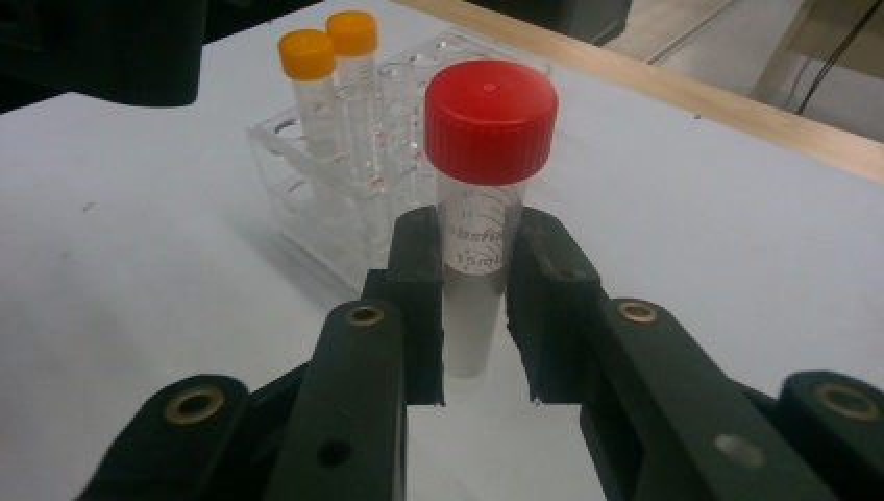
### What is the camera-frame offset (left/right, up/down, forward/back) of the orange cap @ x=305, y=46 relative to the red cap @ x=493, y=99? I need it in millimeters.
58 mm left, 56 mm up, 109 mm forward

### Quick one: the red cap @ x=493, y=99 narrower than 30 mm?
yes

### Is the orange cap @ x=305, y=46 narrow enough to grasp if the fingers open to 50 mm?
yes

